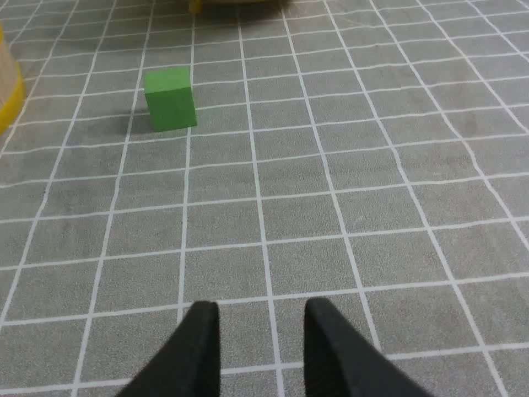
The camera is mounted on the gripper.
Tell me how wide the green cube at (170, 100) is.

Maybe 3.7 cm.

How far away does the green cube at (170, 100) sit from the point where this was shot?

Somewhere near 39.3 cm.

